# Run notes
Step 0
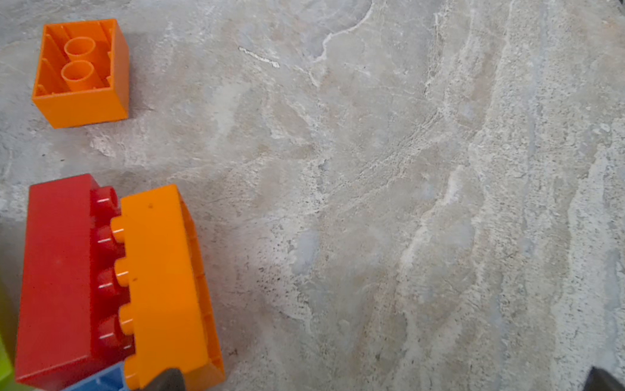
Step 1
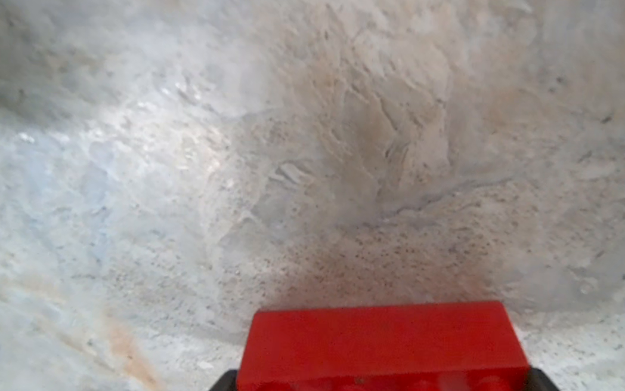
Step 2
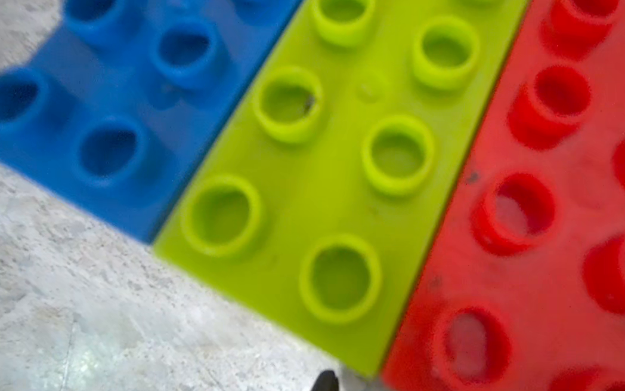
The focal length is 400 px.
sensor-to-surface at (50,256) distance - 143 millimetres
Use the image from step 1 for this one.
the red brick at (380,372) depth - 88 millimetres
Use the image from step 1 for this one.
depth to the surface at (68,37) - 80 millimetres
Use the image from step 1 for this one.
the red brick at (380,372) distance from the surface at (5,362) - 98 millimetres
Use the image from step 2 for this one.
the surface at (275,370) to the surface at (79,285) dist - 68 millimetres
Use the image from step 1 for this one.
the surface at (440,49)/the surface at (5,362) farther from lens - The surface at (5,362)
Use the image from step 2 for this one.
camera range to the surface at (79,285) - 140 millimetres
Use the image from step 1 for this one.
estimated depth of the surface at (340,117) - 82 millimetres
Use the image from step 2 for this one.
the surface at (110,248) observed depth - 133 millimetres
